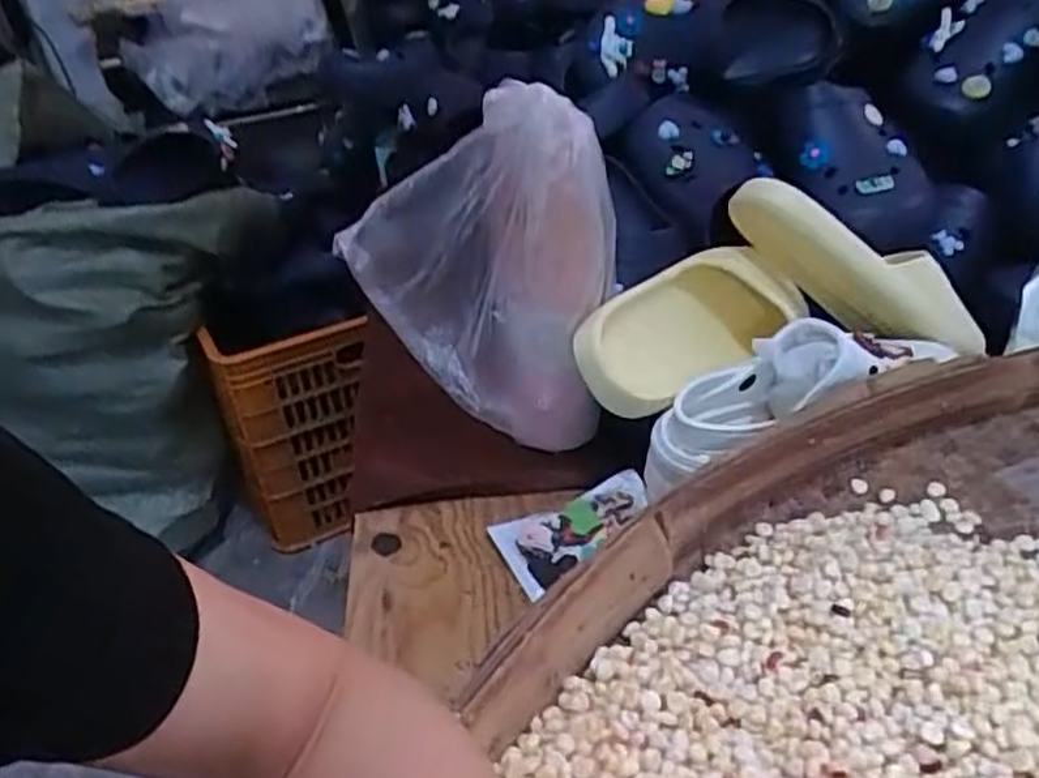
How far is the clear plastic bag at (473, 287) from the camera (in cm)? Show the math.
Opposite edges: (372, 203), (595, 435)
True size ≈ 22.3 cm
Size in pixels = √((595 - 372)² + (435 - 203)²) = 322 px
Focal length ≈ 840 px
Distance = focal length × true size / size in pixels = 840 × 22.3 / 322 = 58.2 cm
